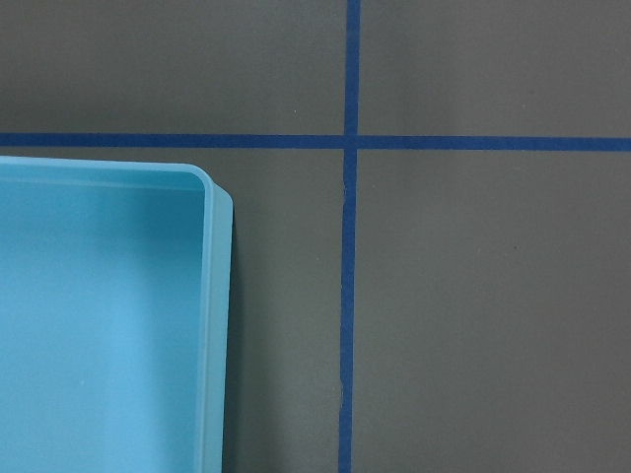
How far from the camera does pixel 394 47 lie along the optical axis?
34.7 cm

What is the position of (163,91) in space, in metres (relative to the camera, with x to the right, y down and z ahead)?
(-0.117, -0.111, 0.349)

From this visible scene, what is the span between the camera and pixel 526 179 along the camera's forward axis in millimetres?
351

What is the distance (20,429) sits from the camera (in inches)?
14.07

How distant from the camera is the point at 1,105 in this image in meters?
0.350

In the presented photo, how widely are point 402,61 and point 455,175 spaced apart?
96 mm

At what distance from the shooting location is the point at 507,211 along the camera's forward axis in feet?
1.154

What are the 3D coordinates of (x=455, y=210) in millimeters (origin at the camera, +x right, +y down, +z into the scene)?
(108, -19, 352)

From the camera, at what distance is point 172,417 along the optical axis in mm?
357

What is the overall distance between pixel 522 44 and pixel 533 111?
0.052 metres

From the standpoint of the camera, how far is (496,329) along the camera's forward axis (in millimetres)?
356

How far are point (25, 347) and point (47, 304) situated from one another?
0.038 meters

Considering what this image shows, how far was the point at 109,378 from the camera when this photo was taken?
356mm

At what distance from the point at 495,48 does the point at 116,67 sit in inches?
11.42

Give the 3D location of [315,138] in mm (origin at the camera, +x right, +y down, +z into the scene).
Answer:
(-1, -74, 350)

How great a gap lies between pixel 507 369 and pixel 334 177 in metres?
0.202

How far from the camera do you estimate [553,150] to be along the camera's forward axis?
1.146 ft

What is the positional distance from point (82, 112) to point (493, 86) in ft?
1.039
